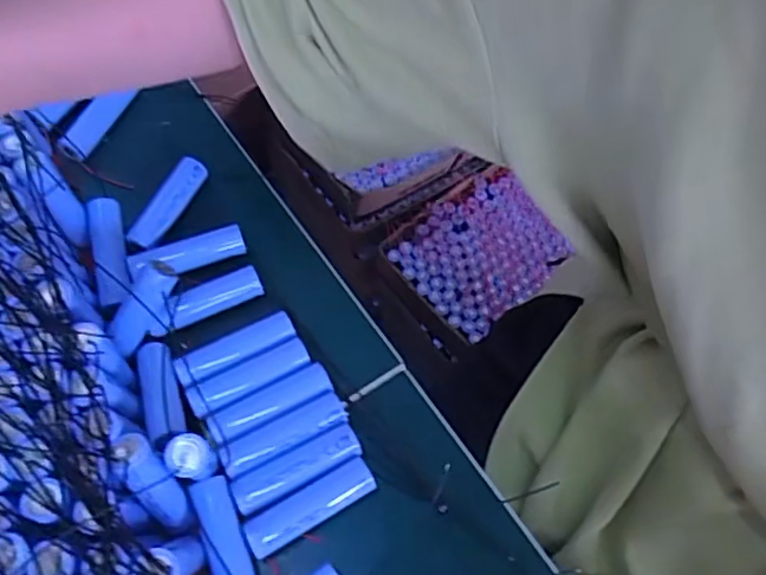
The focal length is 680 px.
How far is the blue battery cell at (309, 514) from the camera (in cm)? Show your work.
Opposite edges: (249, 544), (369, 469)
Real size: about 7.0 cm
Apparent size = sqrt((369 - 249)^2 + (544 - 469)^2) = 142 px
Depth = focal length * real size / apparent size = 680 * 7.0 / 142 = 33.5 cm
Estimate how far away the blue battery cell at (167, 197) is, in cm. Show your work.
Opposite edges: (200, 161), (138, 246)
Real size: about 6.4 cm
Apparent size = sqrt((200 - 138)^2 + (246 - 161)^2) = 105 px
Depth = focal length * real size / apparent size = 680 * 6.4 / 105 = 41.4 cm
